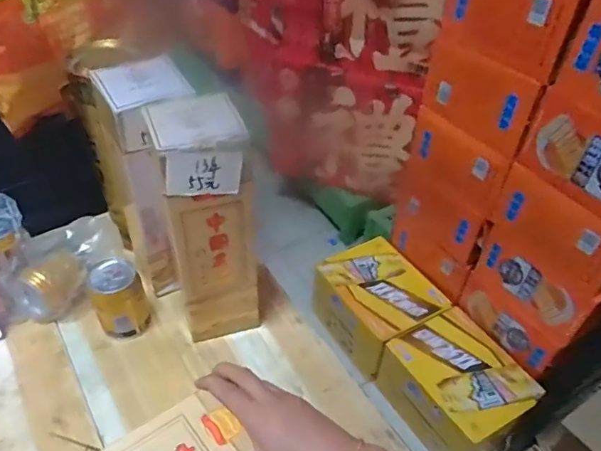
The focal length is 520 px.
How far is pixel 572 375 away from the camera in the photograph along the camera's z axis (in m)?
0.992

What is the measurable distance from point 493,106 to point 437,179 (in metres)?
0.221

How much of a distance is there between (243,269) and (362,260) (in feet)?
2.446

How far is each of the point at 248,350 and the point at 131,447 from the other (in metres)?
0.215

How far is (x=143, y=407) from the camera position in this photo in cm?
57.3

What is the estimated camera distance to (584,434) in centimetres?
79.3

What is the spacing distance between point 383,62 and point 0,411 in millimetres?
1067

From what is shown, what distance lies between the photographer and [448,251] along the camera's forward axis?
117.1 cm

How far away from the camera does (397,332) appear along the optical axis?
3.688 feet

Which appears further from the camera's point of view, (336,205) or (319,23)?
(336,205)

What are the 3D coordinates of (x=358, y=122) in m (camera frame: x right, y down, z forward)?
(0.147, -0.257, 1.403)

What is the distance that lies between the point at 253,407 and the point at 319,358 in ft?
0.632

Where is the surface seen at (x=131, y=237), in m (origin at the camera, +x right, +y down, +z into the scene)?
(-0.240, 0.020, 0.718)

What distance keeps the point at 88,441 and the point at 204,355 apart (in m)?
0.166

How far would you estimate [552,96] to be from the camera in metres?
0.861

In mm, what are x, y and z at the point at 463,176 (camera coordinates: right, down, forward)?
(320, -89, 1067)

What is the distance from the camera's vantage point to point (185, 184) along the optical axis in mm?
494

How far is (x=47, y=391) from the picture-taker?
582 millimetres

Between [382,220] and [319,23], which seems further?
[382,220]

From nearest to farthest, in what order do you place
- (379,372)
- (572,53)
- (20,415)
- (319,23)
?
(20,415) → (572,53) → (379,372) → (319,23)

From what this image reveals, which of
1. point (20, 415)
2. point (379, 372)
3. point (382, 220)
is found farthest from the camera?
point (382, 220)

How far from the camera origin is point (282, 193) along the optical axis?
1.729 metres
